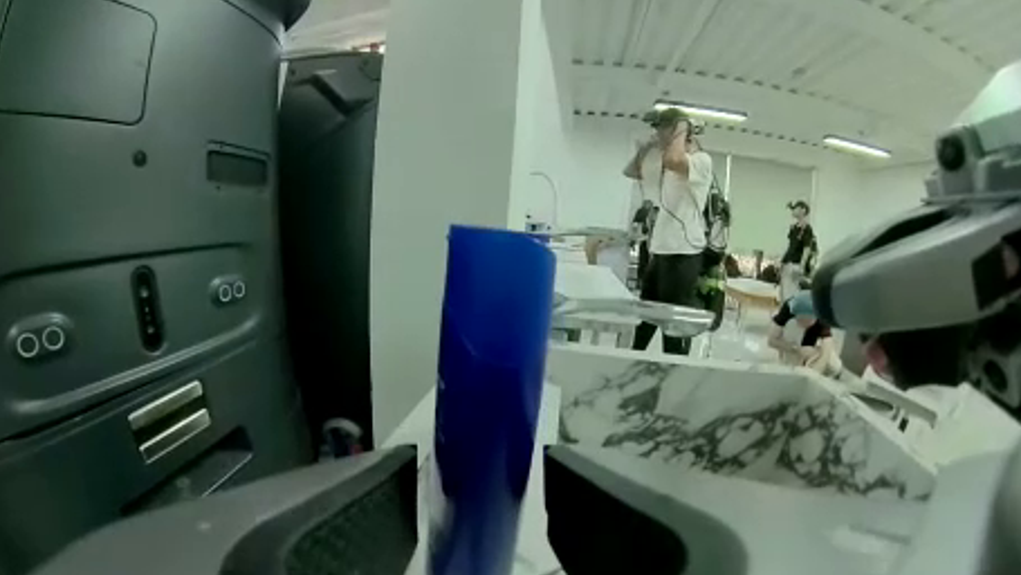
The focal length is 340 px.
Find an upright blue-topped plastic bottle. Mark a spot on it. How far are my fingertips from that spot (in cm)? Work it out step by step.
Where the fingertips would meet: pixel (501, 437), depth: about 11.0 cm
Upright blue-topped plastic bottle: pixel (494, 385), depth: about 9.4 cm
Ahead = object depth - fingertip depth = 9.4 - 11.0 = -1.6 cm
Right of the fingertips: about -0.3 cm
Down from the fingertips: about -2.4 cm
Distance = sqrt(ahead^2 + right^2 + down^2) = sqrt((-1.6)^2 + (-0.3)^2 + (-2.4)^2) = 2.9 cm
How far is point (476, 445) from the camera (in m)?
0.096
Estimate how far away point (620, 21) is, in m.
2.537
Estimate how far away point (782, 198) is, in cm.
363.6
